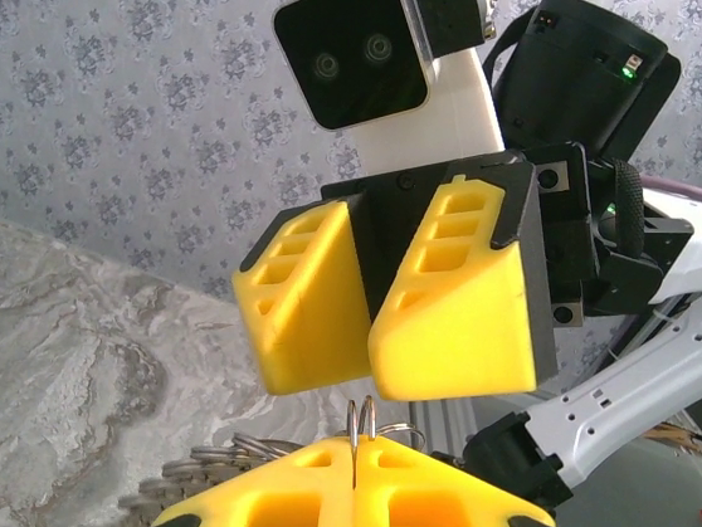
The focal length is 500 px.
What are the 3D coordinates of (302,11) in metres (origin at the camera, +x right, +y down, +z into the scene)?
(-0.014, -0.075, 0.149)

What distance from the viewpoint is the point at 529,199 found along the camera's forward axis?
0.390 ft

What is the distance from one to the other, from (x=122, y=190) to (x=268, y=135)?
0.226m

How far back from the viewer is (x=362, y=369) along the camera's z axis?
15.2 centimetres

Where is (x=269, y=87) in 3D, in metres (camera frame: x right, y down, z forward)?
(-0.100, -0.218, 0.616)

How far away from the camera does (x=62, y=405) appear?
0.447m

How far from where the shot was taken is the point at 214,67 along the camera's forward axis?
60.8cm

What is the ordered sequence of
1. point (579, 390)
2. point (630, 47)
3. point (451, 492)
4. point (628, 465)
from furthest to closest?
point (628, 465)
point (579, 390)
point (630, 47)
point (451, 492)

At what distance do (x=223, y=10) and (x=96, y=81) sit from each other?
18.9 centimetres

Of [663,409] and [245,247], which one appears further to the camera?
[245,247]

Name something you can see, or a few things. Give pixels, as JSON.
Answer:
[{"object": "keyring", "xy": [365, 415]}]

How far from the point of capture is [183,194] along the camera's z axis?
684 mm

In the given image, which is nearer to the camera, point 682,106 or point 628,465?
point 682,106

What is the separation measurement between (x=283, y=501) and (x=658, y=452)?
35.91 inches

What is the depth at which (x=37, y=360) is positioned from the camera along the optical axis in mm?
477

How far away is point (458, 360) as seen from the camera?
10.0cm

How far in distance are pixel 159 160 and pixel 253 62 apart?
18.5cm

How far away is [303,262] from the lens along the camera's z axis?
0.430ft
